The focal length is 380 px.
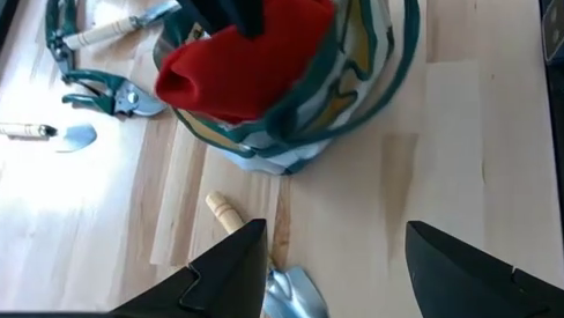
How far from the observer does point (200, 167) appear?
0.398m

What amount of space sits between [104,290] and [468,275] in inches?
16.05

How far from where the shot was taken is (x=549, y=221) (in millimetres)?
265

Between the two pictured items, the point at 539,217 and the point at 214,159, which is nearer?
the point at 539,217

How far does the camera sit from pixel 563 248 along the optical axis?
257mm

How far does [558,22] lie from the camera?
27.2 cm

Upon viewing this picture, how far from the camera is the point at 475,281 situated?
0.217 feet

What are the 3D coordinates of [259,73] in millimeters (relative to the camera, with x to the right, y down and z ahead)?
(-12, -45, 201)

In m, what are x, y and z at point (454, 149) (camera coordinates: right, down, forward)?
(0.145, -0.008, 0.308)

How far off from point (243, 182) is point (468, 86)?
225 mm

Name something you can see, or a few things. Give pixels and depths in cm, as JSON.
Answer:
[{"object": "wooden-handled trowel", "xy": [291, 300], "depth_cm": 31.1}]

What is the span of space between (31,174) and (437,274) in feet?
1.781

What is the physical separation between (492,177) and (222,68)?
22.9 cm

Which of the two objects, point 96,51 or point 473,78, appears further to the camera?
point 96,51

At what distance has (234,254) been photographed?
0.079m

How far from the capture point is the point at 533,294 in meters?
0.060

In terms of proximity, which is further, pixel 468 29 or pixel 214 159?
pixel 214 159

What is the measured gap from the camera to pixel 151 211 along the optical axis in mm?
403
